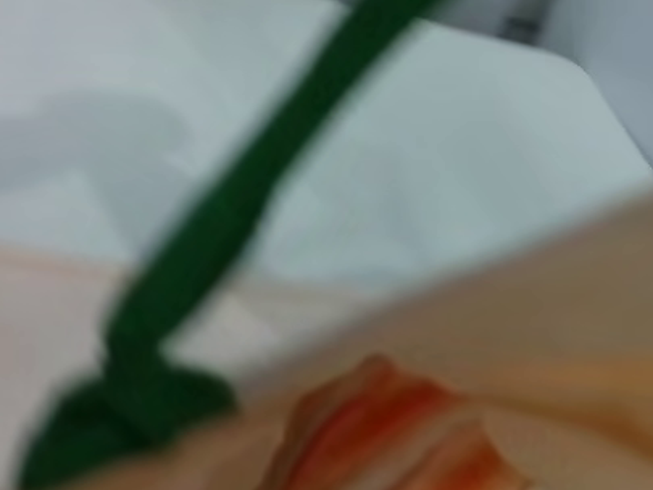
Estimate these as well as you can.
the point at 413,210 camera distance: 0.574m
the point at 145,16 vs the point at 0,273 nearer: The point at 0,273
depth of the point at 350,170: 0.589m
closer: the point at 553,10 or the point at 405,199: The point at 405,199
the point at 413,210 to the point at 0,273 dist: 0.246m
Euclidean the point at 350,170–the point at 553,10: 0.375m
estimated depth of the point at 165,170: 0.523m
